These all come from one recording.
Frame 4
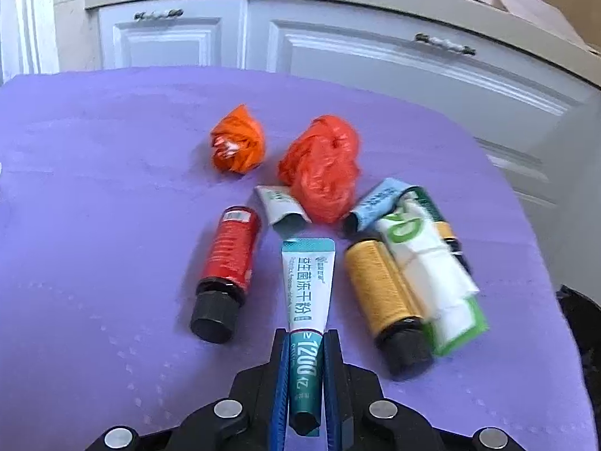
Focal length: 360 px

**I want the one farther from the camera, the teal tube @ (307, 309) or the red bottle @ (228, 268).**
red bottle

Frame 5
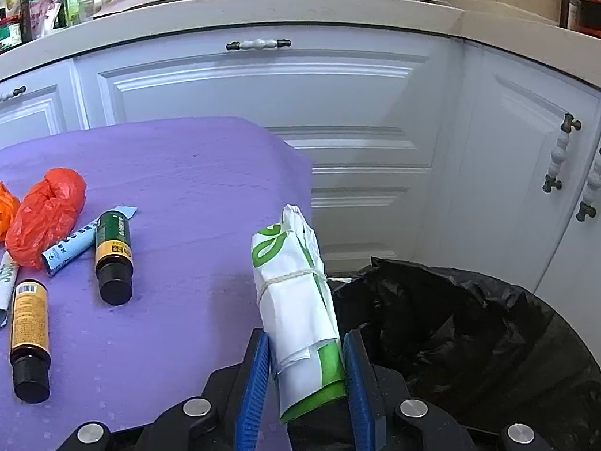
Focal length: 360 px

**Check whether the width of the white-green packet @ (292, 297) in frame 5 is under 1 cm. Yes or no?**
No.

